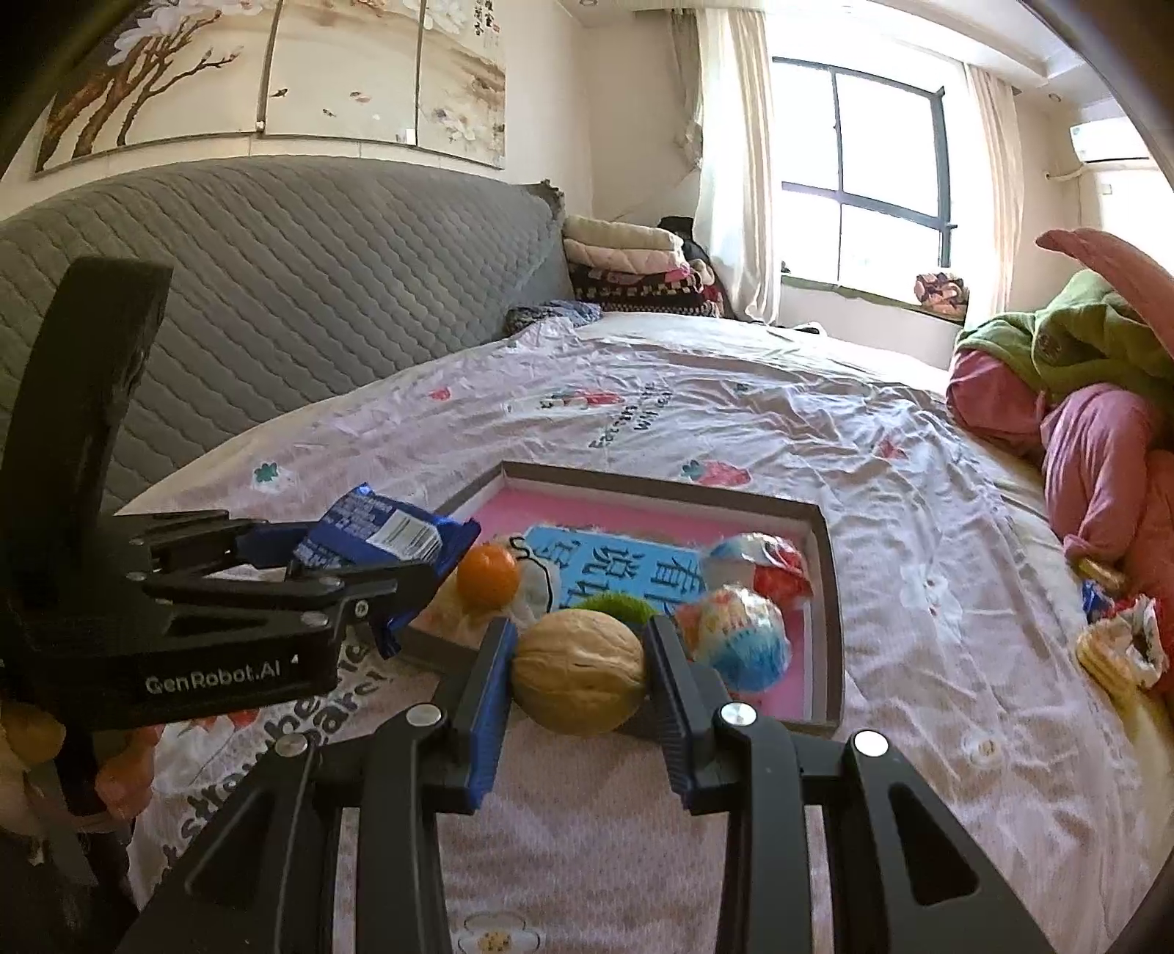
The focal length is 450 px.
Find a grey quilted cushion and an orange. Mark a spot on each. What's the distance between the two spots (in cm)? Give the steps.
Grey quilted cushion: at (323, 276), depth: about 71.7 cm
Orange: at (486, 574), depth: about 26.5 cm
Gap across the image: about 70.6 cm
Depth gap = 71.7 - 26.5 = 45.2 cm
Straight-line distance = sqrt(gap across the image^2 + depth gap^2) = sqrt(70.6^2 + 45.2^2) = 83.8 cm
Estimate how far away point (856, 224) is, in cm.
232.6
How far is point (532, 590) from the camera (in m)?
0.277
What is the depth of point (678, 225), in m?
2.233
